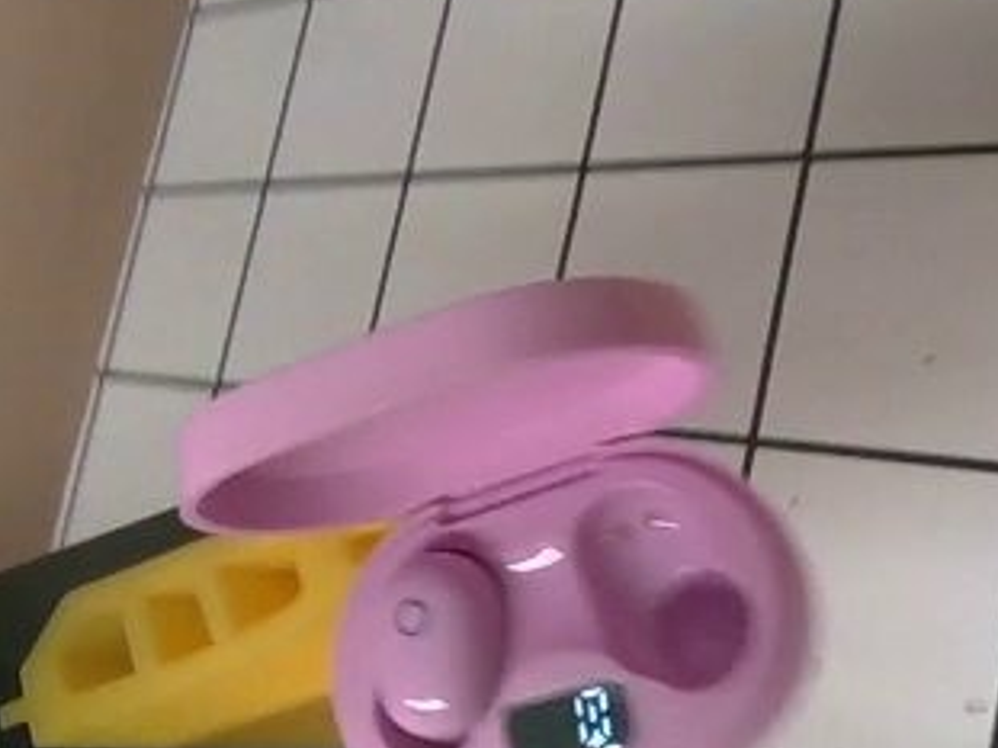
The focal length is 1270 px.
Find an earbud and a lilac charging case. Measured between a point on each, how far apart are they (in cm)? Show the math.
Earbud: at (444, 608), depth ≈ 14.5 cm
Lilac charging case: at (479, 425), depth ≈ 14.5 cm
Offset in the image plane ≈ 2.1 cm
Depth offset = 14.5 - 14.5 = 0.0 cm
Distance = sqrt(offset in the image plane^2 + depth offset^2) = sqrt(2.1^2 + 0.0^2) = 2.1 cm
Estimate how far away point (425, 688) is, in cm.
14.4
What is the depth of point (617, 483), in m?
0.14
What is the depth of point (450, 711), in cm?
14.3
